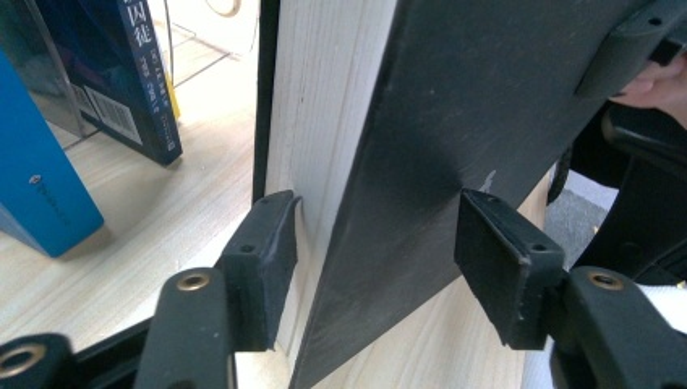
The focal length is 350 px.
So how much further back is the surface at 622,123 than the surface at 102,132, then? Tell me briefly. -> Around 13.6 cm, I think.
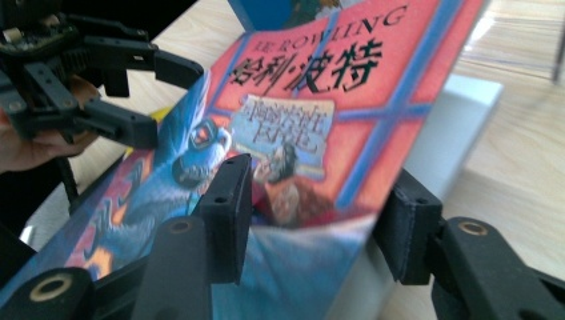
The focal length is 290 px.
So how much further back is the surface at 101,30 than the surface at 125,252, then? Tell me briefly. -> Around 8.7 cm, I think.
